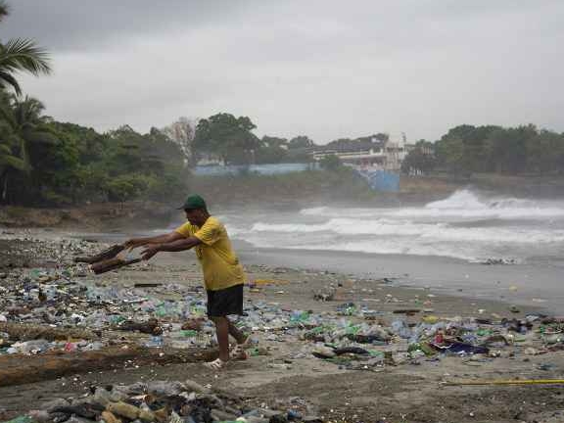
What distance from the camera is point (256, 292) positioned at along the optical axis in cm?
1316

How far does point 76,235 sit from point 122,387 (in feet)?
98.2

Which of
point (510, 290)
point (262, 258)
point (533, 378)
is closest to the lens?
point (533, 378)

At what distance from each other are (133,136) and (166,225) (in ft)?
64.7

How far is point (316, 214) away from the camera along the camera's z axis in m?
62.8

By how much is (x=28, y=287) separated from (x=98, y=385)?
6.42m

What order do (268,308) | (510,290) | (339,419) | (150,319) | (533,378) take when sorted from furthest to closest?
(510,290) > (268,308) > (150,319) > (533,378) > (339,419)

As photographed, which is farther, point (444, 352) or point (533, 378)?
point (444, 352)

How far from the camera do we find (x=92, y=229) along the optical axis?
41.2 m

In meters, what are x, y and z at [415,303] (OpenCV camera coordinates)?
(2.34, 1.60, 11.99)

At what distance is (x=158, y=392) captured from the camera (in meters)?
4.94

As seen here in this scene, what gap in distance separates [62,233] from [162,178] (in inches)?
1016

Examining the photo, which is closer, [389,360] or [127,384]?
[127,384]

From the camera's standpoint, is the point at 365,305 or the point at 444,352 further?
the point at 365,305

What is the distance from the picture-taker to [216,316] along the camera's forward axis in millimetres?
6521

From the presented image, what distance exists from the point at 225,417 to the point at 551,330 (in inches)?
222

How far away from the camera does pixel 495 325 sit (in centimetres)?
933

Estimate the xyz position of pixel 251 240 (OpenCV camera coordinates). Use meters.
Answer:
(-1.39, 1.30, 31.19)

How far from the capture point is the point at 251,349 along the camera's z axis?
7238 mm

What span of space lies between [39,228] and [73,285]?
27774 millimetres

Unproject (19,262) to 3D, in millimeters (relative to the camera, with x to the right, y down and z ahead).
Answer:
(-5990, 1172, 15948)

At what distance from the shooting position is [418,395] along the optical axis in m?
5.50

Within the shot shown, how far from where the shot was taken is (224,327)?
6518 mm
